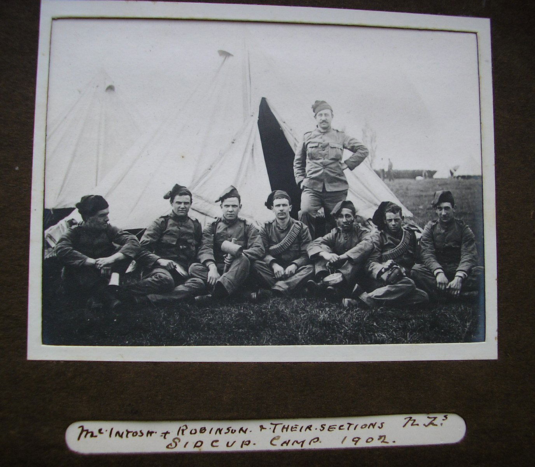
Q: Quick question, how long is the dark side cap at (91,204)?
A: 0.27 metres
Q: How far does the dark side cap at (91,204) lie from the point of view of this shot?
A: 3.52 metres
